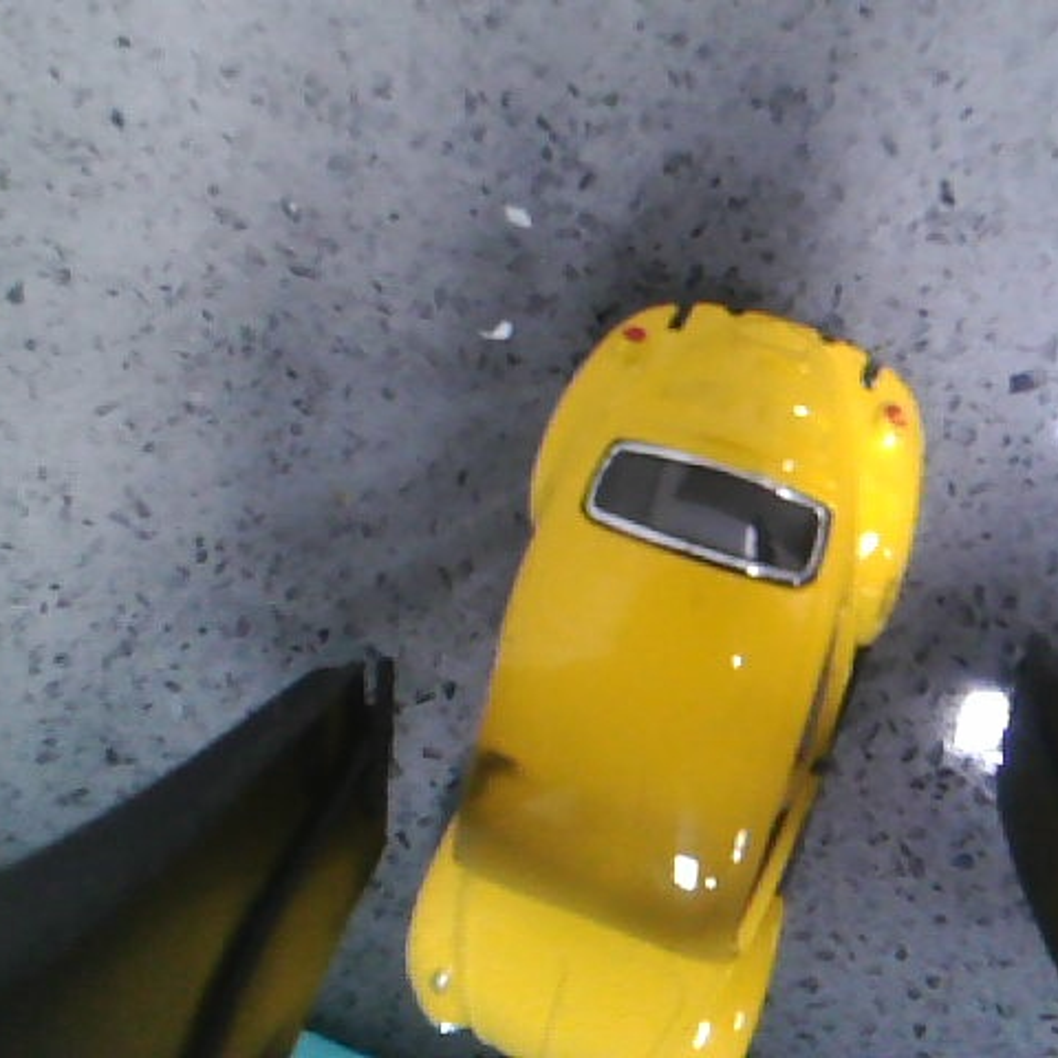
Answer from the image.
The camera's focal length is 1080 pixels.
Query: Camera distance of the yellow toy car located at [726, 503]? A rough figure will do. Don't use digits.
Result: twelve centimetres
